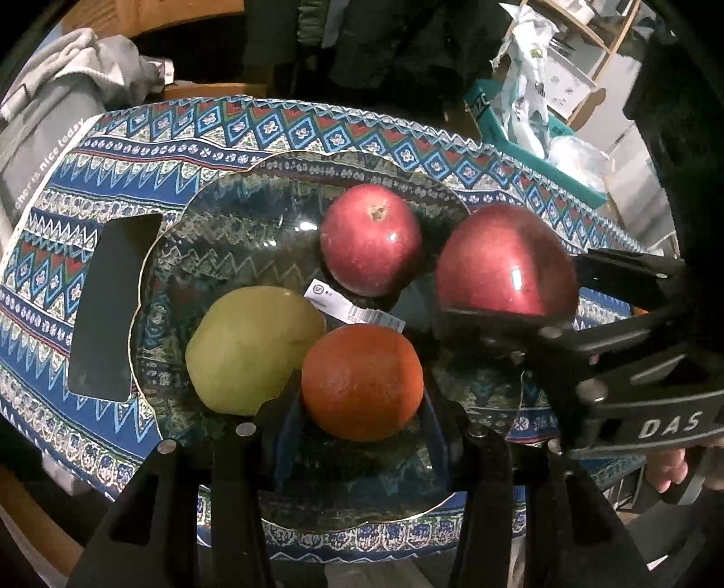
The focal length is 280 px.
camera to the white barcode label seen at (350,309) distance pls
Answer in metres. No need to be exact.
That's 0.20m.

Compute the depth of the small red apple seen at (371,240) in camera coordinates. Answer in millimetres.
159mm, roughly.

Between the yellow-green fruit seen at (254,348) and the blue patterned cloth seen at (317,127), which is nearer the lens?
the yellow-green fruit

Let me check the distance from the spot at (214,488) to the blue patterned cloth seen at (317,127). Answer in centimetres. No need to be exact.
About 30cm, straight-line.

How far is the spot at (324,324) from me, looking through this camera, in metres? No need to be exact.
Depth: 0.15m.

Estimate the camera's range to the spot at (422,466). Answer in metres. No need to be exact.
0.16m or so.

